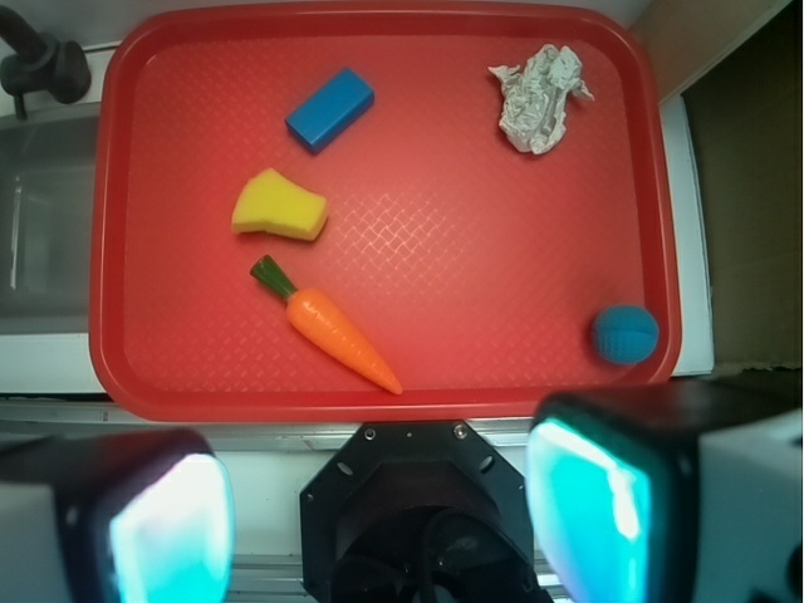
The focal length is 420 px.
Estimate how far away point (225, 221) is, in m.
0.29
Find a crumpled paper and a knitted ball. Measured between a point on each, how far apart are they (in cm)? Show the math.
Crumpled paper: at (538, 97), depth ≈ 28.1 cm
Knitted ball: at (626, 334), depth ≈ 25.8 cm
Difference across the image ≈ 17.0 cm
Depth difference = 28.1 − 25.8 = 2.3 cm
Total distance = √(difference across the image² + depth difference²) = √(17.0² + 2.3²) = 17.2 cm
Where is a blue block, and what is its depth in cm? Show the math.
Pixel: (331, 108)
Opposite edges: (297, 139), (365, 81)
Apparent size = √((365 − 297)² + (139 − 81)²) = 89 px
Physical size ≈ 6.5 cm
Depth = focal length × physical size / apparent size = 420 × 6.5 / 89 = 30.7 cm
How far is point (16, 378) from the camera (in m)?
0.28
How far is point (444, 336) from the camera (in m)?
0.29
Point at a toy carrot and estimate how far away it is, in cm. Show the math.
Pixel: (331, 327)
Opposite edges: (255, 264), (401, 392)
Apparent size = √((401 − 255)² + (392 − 264)²) = 194 px
Physical size ≈ 12.8 cm
Depth = focal length × physical size / apparent size = 420 × 12.8 / 194 = 27.7 cm
